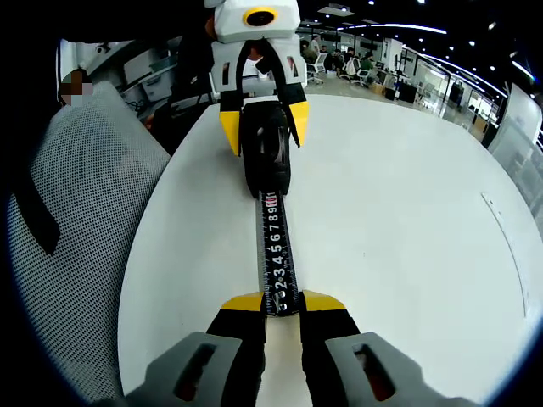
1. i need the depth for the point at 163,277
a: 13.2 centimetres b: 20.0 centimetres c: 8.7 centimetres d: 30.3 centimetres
a
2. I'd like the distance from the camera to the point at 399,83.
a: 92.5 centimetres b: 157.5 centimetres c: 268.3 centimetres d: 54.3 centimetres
c
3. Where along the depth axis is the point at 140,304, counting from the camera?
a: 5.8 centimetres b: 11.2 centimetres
b
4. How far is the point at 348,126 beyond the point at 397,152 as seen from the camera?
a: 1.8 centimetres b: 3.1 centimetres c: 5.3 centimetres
c
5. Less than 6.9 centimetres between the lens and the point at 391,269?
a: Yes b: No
b
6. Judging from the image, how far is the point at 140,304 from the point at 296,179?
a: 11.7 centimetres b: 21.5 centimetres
b
